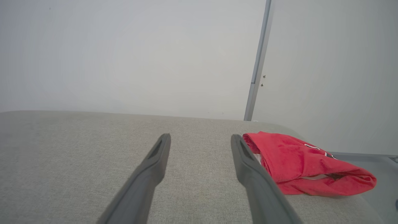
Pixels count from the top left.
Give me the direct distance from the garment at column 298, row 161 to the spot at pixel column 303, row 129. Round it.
The distance from the garment at column 298, row 161 to the spot at pixel column 303, row 129 is 0.62 m.

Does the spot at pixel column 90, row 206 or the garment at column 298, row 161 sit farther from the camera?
Ranking the spot at pixel column 90, row 206 and the garment at column 298, row 161 by depth, the farther comes out as the garment at column 298, row 161.

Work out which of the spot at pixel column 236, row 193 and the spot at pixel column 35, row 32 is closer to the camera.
The nearer to the camera, of the spot at pixel column 236, row 193 and the spot at pixel column 35, row 32, is the spot at pixel column 236, row 193.

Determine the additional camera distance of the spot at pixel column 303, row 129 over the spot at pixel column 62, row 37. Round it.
Relative to the camera, the spot at pixel column 303, row 129 is deeper than the spot at pixel column 62, row 37 by 0.22 m.

